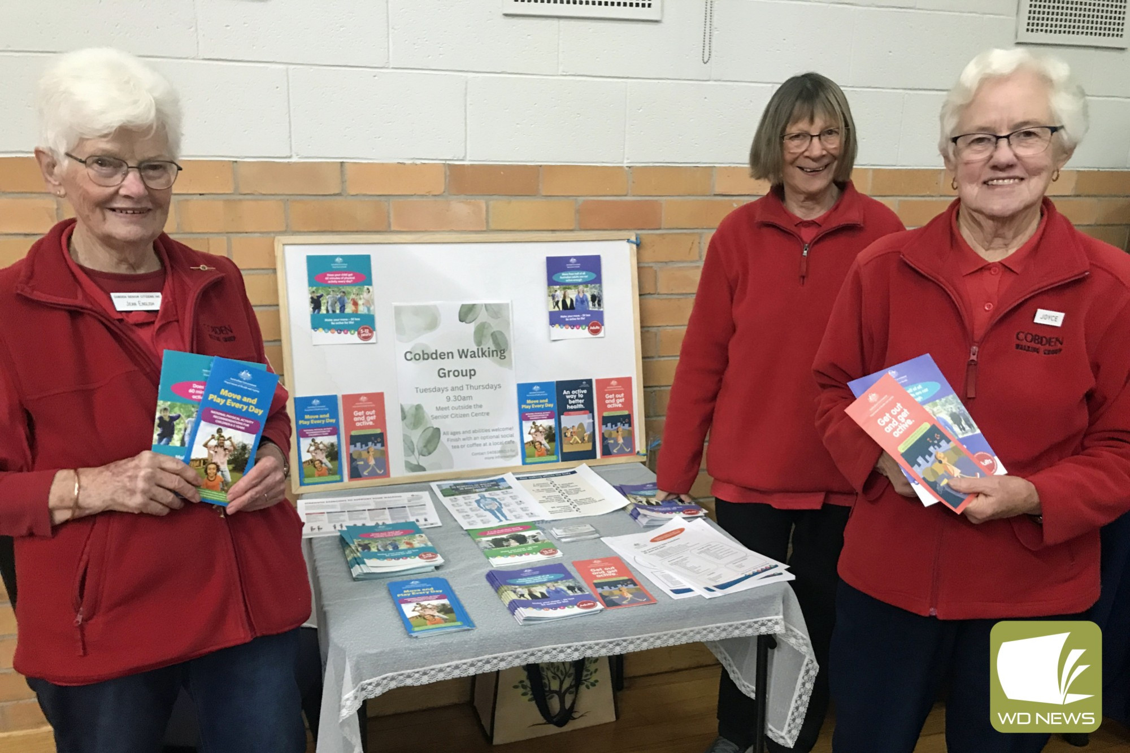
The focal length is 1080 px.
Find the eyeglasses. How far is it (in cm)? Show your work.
Location: (121, 169)
Edges: (63, 153), (175, 175)
Size in pixels = sqrt((175 - 63)^2 + (175 - 153)^2) = 114 px
True size: about 15.4 cm
Distance = focal length * true size / size in pixels = 1080 * 15.4 / 114 = 145.9 cm
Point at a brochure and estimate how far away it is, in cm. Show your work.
Location: (938, 408)
Edges: (895, 364), (995, 475)
Size in pixels = sqrt((995 - 895)^2 + (475 - 364)^2) = 149 px
True size: about 21.5 cm
Distance = focal length * true size / size in pixels = 1080 * 21.5 / 149 = 155.8 cm
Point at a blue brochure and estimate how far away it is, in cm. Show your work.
Location: (229, 425)
Edges: (208, 501), (245, 363)
Size in pixels = sqrt((245 - 208)^2 + (501 - 363)^2) = 143 px
True size: about 20.1 cm
Distance = focal length * true size / size in pixels = 1080 * 20.1 / 143 = 151.8 cm
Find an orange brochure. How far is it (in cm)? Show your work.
Location: (915, 440)
Edges: (865, 391), (972, 497)
Size in pixels = sqrt((972 - 865)^2 + (497 - 391)^2) = 151 px
True size: about 21.8 cm
Distance = focal length * true size / size in pixels = 1080 * 21.8 / 151 = 155.9 cm
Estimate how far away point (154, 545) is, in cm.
145.8
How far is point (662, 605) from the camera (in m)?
1.71
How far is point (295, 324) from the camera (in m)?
2.25
